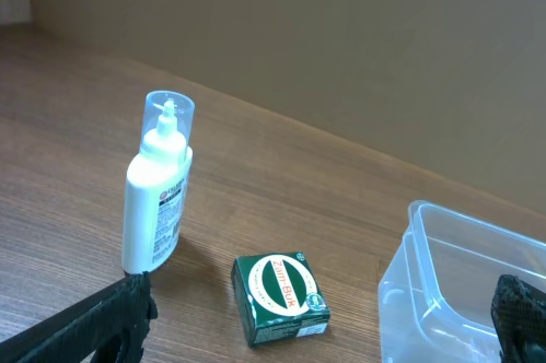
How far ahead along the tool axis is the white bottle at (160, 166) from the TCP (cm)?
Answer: 13.5
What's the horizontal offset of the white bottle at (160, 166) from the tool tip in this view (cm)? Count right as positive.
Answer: -10.6
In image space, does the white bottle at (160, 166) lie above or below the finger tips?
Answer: above
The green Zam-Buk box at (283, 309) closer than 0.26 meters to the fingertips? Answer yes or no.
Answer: yes
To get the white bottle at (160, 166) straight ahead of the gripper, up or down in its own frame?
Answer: down
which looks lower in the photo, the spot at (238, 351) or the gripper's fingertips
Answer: the spot at (238, 351)
